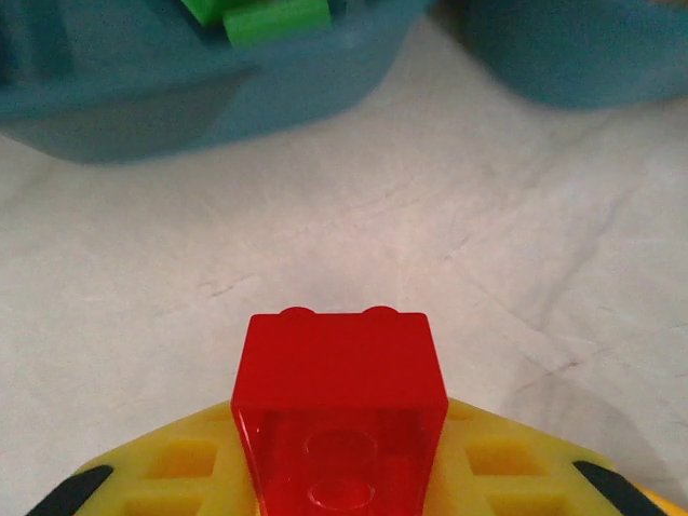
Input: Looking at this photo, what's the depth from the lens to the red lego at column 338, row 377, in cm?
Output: 6.7
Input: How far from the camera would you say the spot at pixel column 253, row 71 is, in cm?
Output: 9.7
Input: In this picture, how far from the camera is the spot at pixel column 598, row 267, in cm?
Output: 15.7
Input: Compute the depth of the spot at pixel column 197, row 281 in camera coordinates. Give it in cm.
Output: 15.0
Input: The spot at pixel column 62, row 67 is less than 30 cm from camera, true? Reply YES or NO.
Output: YES.
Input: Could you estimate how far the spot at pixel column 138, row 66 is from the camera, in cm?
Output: 15.7
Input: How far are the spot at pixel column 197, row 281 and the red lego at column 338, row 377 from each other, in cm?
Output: 9.8
